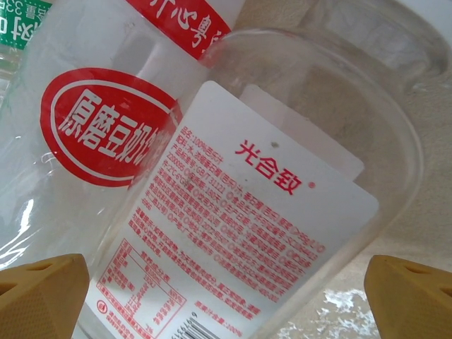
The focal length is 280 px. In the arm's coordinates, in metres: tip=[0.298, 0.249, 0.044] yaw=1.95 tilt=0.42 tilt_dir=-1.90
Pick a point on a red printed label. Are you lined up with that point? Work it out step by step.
Red printed label: at (191, 22)
Going straight down, the gripper lands at: (226, 268)
Error right in the picture ≈ -0.008 m
Error up in the picture ≈ 0.075 m
Picture right, in the arm's axes = (cos(yaw), sin(yaw)) = (cos(1.95), sin(1.95)) = (-0.370, 0.929)
Picture up, in the arm's axes = (-sin(yaw), cos(yaw)) = (-0.929, -0.370)
Move = error right × picture right + error up × picture up = -0.008 × (-0.370, 0.929) + 0.075 × (-0.929, -0.370) = (-0.067, -0.035) m
Goal = tip + move = (0.298, 0.249) + (-0.067, -0.035) = (0.231, 0.214) m
Length of the move = √((-0.067)² + (-0.035)²) = 0.076 m
Lined up (within 0.02 m)? 0.076 ≥ 0.02, so no
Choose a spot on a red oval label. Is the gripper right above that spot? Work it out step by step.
Red oval label: at (104, 116)
Going straight down, the gripper lands at: (226, 268)
Error right in the picture ≈ -0.029 m
Error up in the picture ≈ 0.050 m
Picture right, in the arm's axes = (cos(yaw), sin(yaw)) = (cos(1.95), sin(1.95)) = (-0.370, 0.929)
Picture up, in the arm's axes = (-sin(yaw), cos(yaw)) = (-0.929, -0.370)
Move = error right × picture right + error up × picture up = -0.029 × (-0.370, 0.929) + 0.050 × (-0.929, -0.370) = (-0.036, -0.045) m
Goal = tip + move = (0.298, 0.249) + (-0.036, -0.045) = (0.262, 0.204) m
Length of the move = √((-0.036)² + (-0.045)²) = 0.058 m
Lined up (within 0.02 m)? 0.058 ≥ 0.02, so no
